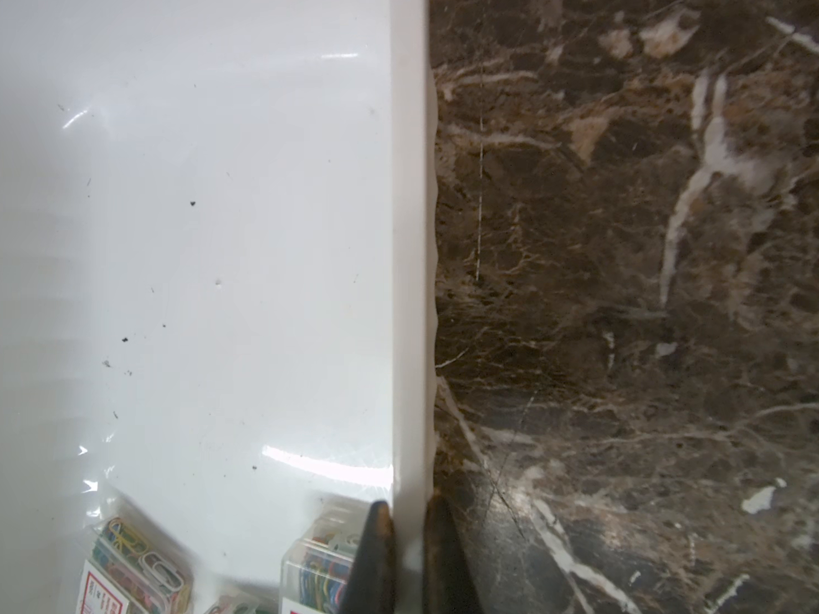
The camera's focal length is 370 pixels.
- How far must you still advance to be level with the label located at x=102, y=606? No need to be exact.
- 4 cm
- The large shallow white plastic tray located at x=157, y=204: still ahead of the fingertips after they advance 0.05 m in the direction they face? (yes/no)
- yes
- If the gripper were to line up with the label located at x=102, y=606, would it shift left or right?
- left
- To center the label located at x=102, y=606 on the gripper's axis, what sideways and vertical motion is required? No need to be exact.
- left 15 cm, then down 12 cm
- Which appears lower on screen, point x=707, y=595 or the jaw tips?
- point x=707, y=595
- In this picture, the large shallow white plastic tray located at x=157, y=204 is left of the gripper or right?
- left
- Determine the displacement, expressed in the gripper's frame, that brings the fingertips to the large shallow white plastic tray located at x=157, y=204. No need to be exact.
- left 12 cm, then up 5 cm, then forward 11 cm
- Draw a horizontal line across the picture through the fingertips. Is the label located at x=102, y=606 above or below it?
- below
